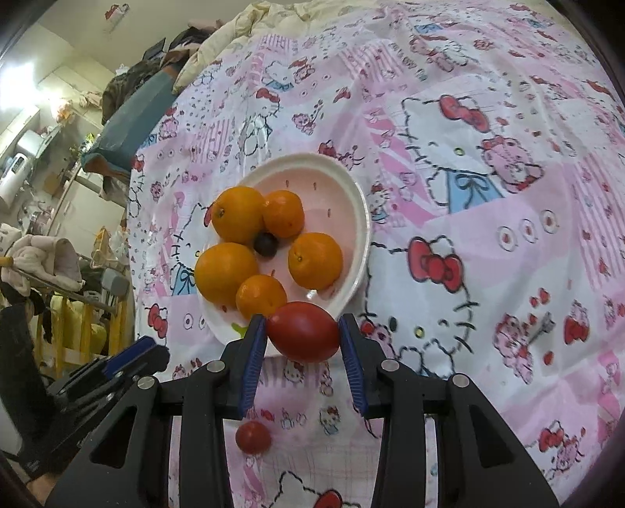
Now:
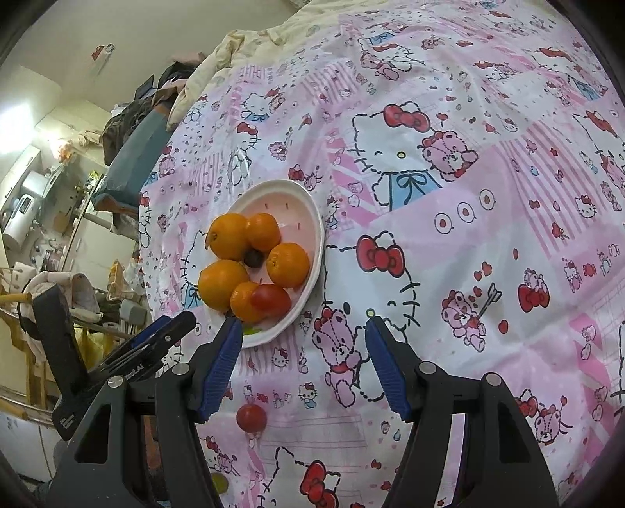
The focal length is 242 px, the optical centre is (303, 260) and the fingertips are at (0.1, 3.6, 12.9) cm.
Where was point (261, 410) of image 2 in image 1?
[264, 428]
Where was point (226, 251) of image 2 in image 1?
[233, 232]
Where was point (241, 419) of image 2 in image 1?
[241, 437]
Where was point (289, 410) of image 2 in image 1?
[302, 434]
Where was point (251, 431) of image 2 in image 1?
[250, 450]
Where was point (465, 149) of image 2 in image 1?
[529, 162]
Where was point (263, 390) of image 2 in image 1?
[268, 407]
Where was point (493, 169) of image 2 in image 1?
[557, 190]
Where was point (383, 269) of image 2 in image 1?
[437, 281]
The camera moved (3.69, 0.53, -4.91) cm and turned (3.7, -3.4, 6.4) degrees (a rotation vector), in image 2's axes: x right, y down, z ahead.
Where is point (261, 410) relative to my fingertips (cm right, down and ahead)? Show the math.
Match in image 1: (264, 428)
Lens distortion: too large to triangulate
Depth ≈ 20.9 cm
Right of the camera ≈ -4.2 cm
Down from the camera ≈ 15.3 cm
Offset = (right, down, depth) − fingertips = (-4.2, 15.3, 20.9) − (0.1, 3.6, 12.9) = (-4.3, 11.7, 8.0) cm
If I closed now, would that point be between the fingertips? no
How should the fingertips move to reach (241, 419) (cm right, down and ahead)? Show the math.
Match in image 1: (241, 437)
Lens distortion: too large to triangulate
Depth ≈ 19.9 cm
Right of the camera ≈ -6.2 cm
Down from the camera ≈ 16.0 cm
Offset = (right, down, depth) − fingertips = (-6.2, 16.0, 19.9) − (0.1, 3.6, 12.9) = (-6.3, 12.4, 7.0) cm
If I closed now, would that point be between the fingertips? no
